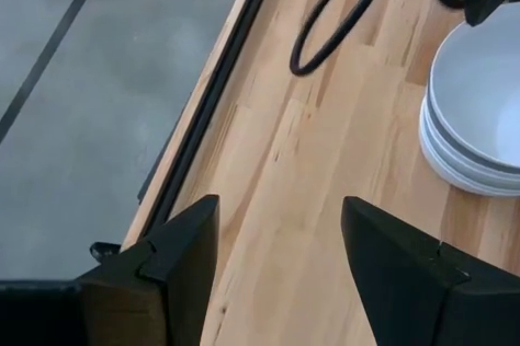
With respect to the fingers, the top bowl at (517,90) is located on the right.
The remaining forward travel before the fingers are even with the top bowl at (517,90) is 259 millimeters.
